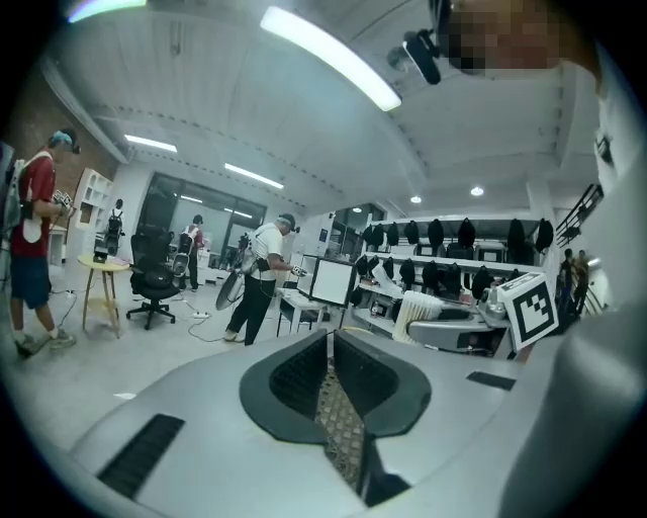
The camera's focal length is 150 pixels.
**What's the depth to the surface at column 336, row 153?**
208.4 cm.

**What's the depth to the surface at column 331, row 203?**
395.0 cm.

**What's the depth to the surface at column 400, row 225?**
163.9 cm.

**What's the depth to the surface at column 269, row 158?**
245.7 cm.

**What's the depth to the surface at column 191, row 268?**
263.3 cm.

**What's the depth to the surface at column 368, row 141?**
168.5 cm.

